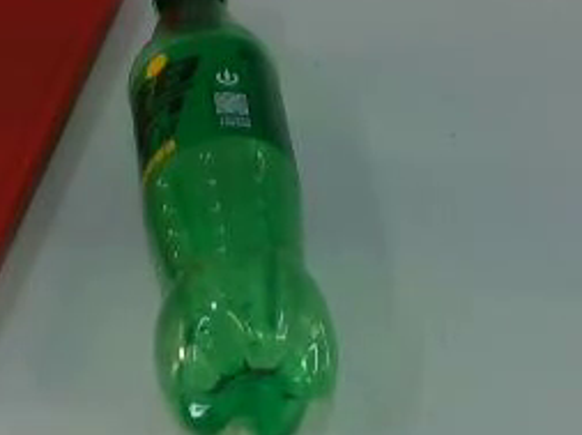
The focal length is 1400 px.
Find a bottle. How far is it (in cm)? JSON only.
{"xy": [247, 339], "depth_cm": 45.8}
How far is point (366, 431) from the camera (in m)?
0.490
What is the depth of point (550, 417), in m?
0.494
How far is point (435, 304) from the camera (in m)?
0.529
